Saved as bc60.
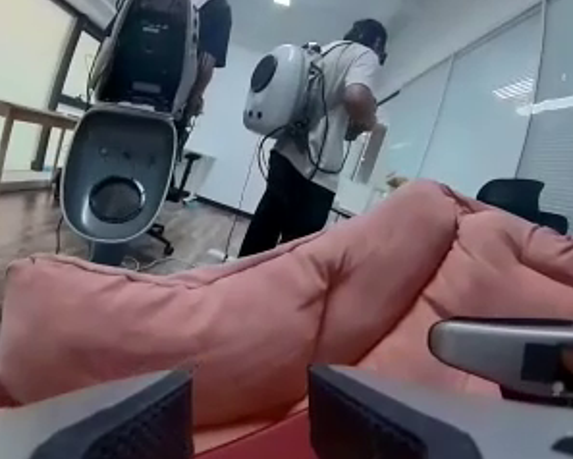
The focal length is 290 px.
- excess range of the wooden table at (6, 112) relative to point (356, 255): 0.55 m
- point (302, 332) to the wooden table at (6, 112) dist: 1.67 m
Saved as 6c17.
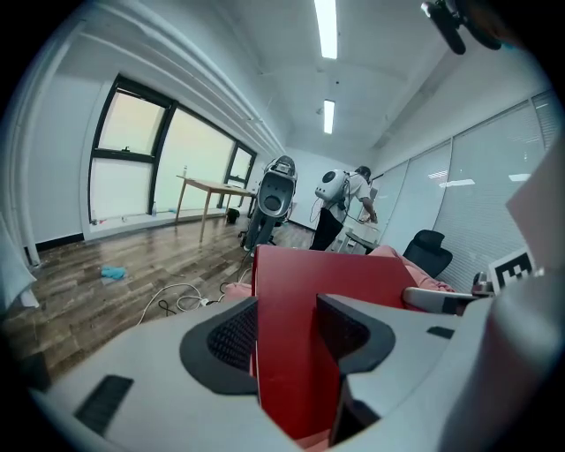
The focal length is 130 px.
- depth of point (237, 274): 1.31 m
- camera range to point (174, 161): 1.61 m
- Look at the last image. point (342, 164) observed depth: 3.70 m
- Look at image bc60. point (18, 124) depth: 1.90 m
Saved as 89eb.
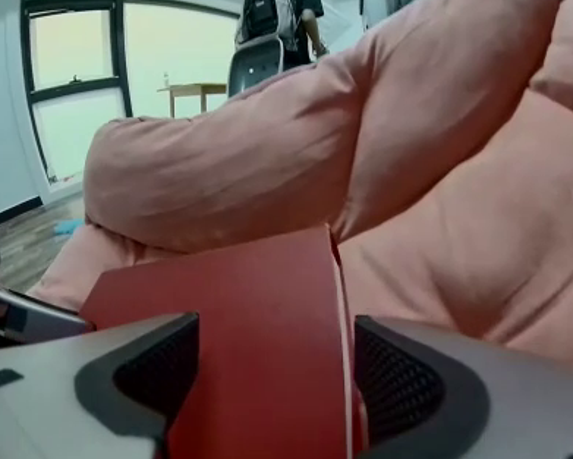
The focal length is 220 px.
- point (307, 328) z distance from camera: 0.09 m
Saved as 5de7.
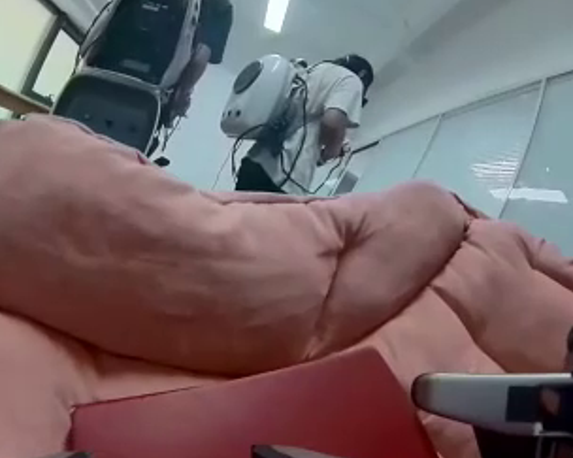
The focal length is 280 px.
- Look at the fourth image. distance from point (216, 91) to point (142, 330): 4.41 m
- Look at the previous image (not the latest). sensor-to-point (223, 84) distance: 1.47 m
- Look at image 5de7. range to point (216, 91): 4.01 m
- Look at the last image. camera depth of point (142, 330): 0.18 m
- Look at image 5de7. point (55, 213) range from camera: 0.14 m
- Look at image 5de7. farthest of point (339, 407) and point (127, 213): Point (339, 407)
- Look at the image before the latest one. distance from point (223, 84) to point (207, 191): 1.71 m
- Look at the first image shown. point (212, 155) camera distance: 4.03 m
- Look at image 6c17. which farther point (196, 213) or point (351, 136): Point (351, 136)
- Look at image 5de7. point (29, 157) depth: 0.14 m
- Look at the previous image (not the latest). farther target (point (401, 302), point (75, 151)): Point (75, 151)
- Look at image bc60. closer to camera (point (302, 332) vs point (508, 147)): Point (302, 332)
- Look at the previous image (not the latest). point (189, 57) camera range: 1.99 m
